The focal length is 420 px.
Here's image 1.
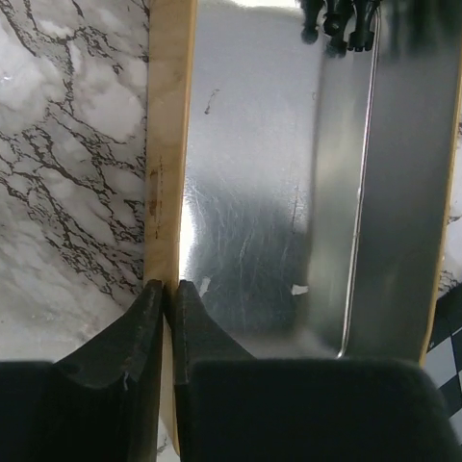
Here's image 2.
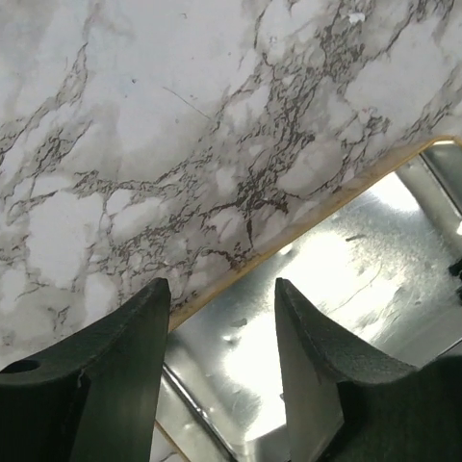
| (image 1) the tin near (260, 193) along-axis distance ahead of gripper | 6 cm |
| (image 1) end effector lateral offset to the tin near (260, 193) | Right: 4 cm |
